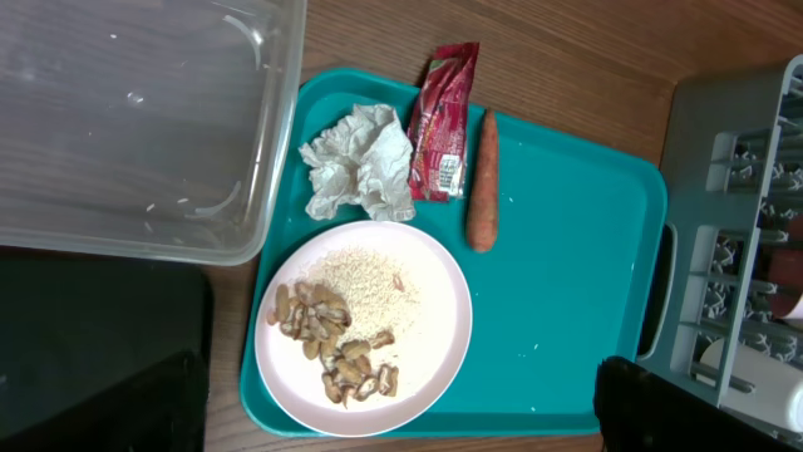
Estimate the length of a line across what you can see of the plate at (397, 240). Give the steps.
Real size ~ 18.6 cm
Opposite edges: (256, 328), (471, 328)
Apparent size = 471 - 256 = 215 px
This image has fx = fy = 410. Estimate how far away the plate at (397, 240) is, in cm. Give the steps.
Depth = focal length * real size / apparent size = 410 * 18.6 / 215 = 35.5 cm
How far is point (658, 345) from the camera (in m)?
0.440
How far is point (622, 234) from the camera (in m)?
0.451
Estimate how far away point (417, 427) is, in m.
0.378
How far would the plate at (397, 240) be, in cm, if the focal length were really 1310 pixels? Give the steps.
Depth = focal length * real size / apparent size = 1310 * 18.6 / 215 = 113.3 cm
